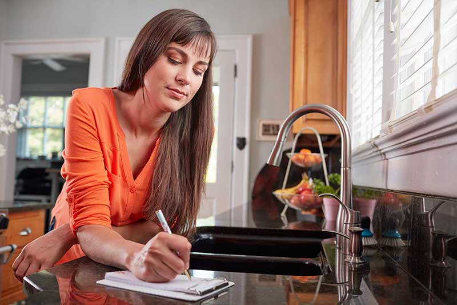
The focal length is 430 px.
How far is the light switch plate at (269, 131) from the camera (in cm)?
364.1
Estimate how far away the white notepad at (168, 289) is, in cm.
67.2
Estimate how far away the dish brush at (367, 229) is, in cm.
122.9
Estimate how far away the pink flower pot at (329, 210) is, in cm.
177.1
